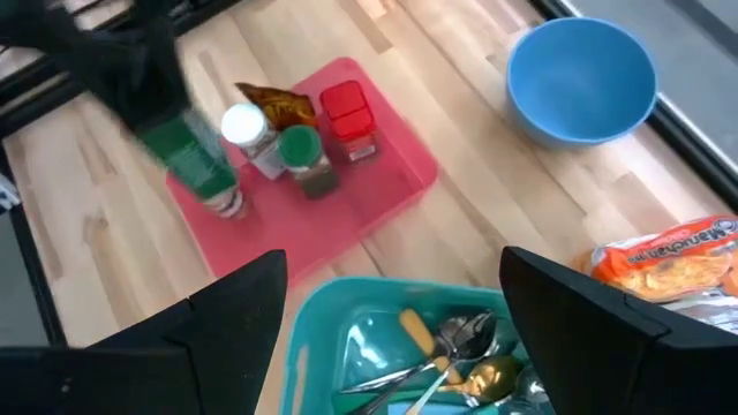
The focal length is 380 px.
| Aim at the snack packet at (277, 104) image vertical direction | up |
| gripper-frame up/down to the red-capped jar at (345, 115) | 0.5 centimetres up |
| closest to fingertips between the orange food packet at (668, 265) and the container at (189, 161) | the container |
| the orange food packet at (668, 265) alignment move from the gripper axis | 24.0 centimetres right; 10.0 centimetres down |
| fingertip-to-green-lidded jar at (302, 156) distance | 26.6 centimetres |
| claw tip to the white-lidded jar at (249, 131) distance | 30.5 centimetres |
